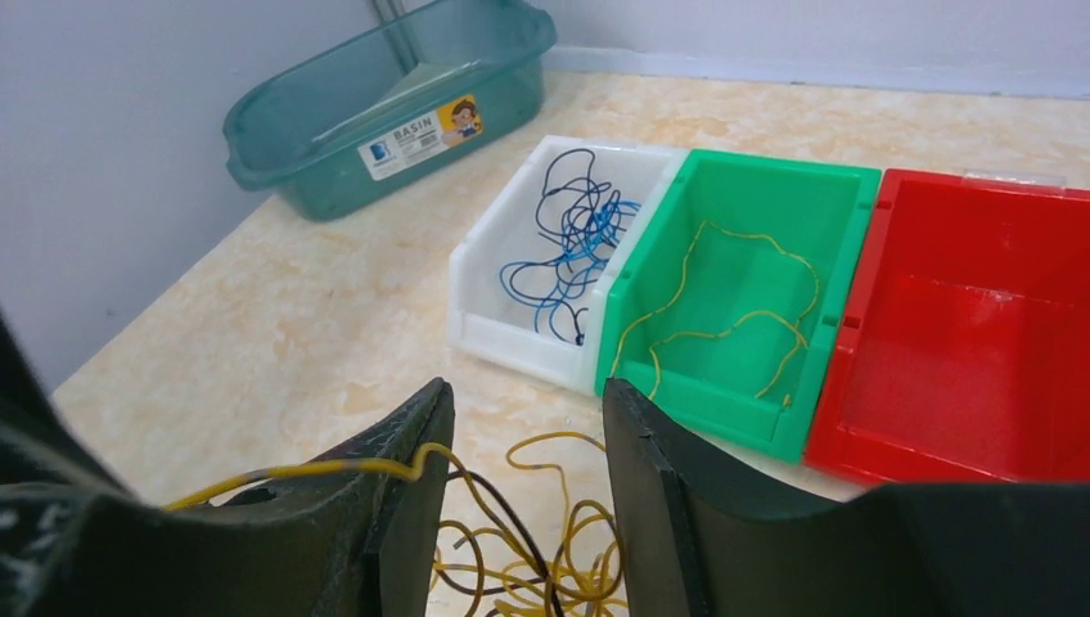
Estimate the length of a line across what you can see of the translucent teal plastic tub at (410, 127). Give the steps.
Physical span ≈ 35.0 cm
Opposite edges: (236, 181), (552, 27)
Apparent span = √((552 - 236)² + (181 - 27)²) = 352 px
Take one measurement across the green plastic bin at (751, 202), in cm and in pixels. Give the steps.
Physical span ≈ 11.7 cm
Opposite edges: (631, 257), (839, 317)
Apparent span = √((839 - 631)² + (317 - 257)²) = 216 px
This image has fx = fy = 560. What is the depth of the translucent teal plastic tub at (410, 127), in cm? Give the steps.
Distance = focal length · physical span / apparent span = 560 · 35.0 / 352 = 55.7 cm
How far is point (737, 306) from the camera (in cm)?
38.8
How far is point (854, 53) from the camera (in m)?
0.527
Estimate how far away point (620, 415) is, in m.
0.121
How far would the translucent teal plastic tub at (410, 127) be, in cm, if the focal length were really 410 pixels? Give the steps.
Distance = focal length · physical span / apparent span = 410 · 35.0 / 352 = 40.8 cm
